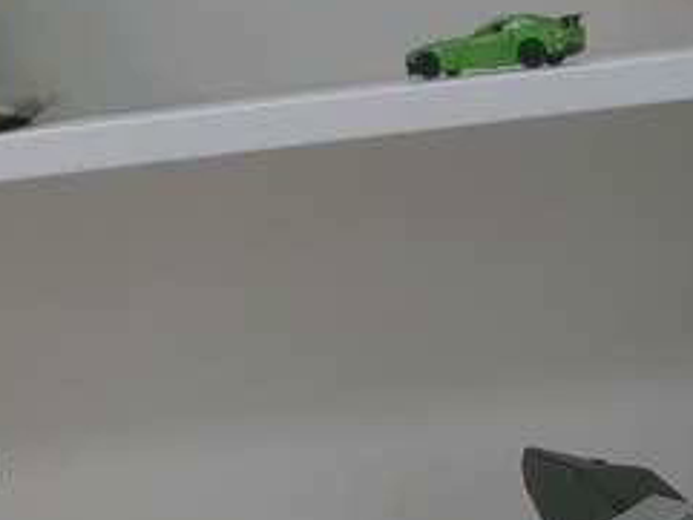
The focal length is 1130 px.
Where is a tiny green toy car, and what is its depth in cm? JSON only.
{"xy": [496, 44], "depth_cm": 50.9}
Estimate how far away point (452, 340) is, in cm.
70.6
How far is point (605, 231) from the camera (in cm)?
70.0
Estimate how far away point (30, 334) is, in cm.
69.9
